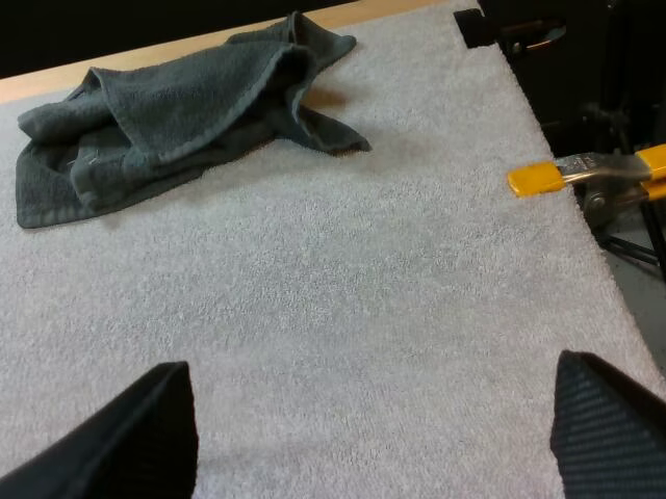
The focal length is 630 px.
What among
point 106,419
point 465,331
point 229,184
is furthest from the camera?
point 229,184

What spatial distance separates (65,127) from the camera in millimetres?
575

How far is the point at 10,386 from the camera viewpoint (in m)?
0.438

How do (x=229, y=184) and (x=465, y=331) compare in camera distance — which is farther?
(x=229, y=184)

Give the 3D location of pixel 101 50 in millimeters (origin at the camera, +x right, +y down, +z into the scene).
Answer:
(-381, -334, 1018)

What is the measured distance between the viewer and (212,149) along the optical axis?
0.550 meters

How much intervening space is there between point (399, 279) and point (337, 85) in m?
0.256

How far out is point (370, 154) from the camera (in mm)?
532

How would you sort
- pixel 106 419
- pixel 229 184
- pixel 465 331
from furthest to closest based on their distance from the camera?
pixel 229 184 → pixel 465 331 → pixel 106 419

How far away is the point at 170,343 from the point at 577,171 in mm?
321

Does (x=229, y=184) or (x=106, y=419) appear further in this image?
(x=229, y=184)

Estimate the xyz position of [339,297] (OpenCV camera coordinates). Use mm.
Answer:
(-1, 26, 432)

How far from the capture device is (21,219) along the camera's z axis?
54.7 cm

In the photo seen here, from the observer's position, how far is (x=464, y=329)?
39.5 cm

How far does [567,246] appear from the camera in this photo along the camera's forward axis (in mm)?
425

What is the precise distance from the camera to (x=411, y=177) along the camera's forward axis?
0.502 meters

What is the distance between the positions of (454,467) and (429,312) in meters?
0.105

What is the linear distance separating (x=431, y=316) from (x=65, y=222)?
12.99 inches

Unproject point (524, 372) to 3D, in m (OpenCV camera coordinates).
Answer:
(0.106, 0.065, 0.367)

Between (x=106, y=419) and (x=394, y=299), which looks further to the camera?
(x=394, y=299)

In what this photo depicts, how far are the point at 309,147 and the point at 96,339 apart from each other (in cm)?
23.4

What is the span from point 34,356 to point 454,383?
0.966 ft

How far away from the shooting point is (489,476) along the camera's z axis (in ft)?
1.083
